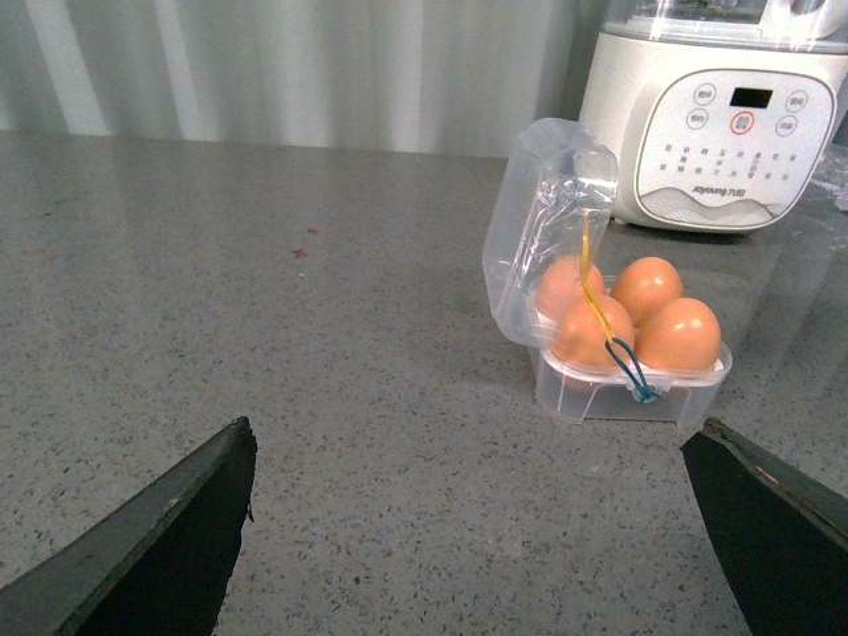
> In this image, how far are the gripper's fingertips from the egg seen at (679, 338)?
19.7 cm
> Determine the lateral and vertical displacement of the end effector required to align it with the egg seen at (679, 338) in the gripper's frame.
right 11.7 cm, down 6.6 cm
